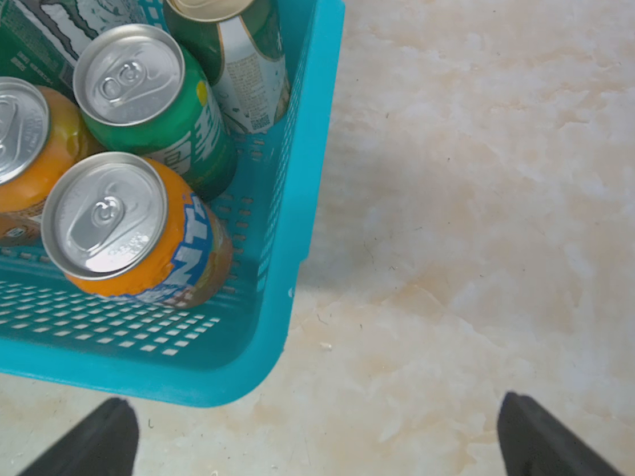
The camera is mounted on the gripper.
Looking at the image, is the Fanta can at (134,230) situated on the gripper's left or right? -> left
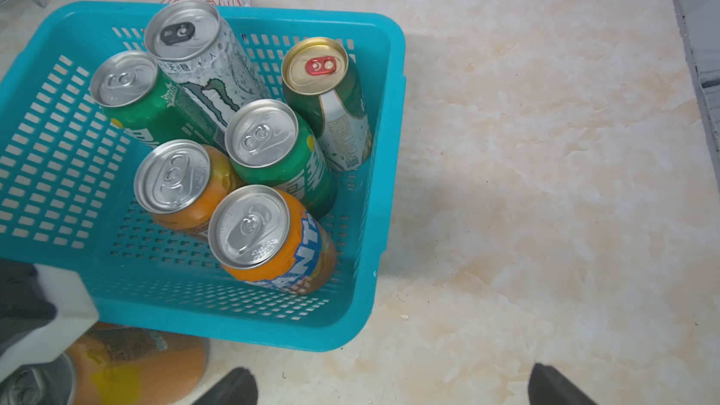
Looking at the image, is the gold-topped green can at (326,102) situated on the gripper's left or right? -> left
